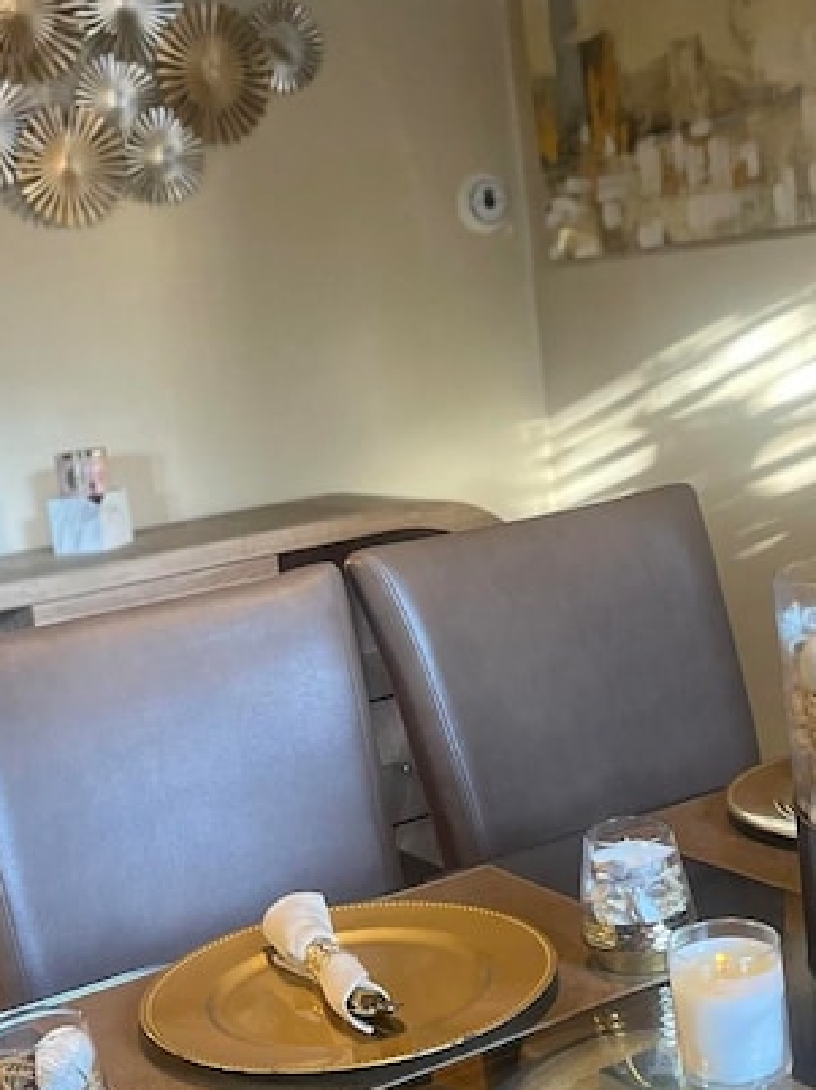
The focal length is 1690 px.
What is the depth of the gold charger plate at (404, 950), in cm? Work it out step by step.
Opposite edges: (140, 1030), (552, 947)
Real size ~ 30.0 cm
Size in the image = sqrt((552 - 140)**2 + (1030 - 947)**2) = 420 px
Depth = focal length * real size / size in the image = 1690 * 30.0 / 420 = 120.7 cm
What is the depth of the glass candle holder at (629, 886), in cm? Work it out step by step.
Opposite edges: (635, 817), (635, 974)
Real size ~ 11.4 cm
Size in the image = 974 - 817 = 157 px
Depth = focal length * real size / size in the image = 1690 * 11.4 / 157 = 122.7 cm
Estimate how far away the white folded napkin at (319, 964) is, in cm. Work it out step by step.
Opposite edges: (280, 898), (373, 1035)
Real size ~ 12.3 cm
Size in the image = sqrt((373 - 280)**2 + (1035 - 898)**2) = 166 px
Depth = focal length * real size / size in the image = 1690 * 12.3 / 166 = 125.2 cm
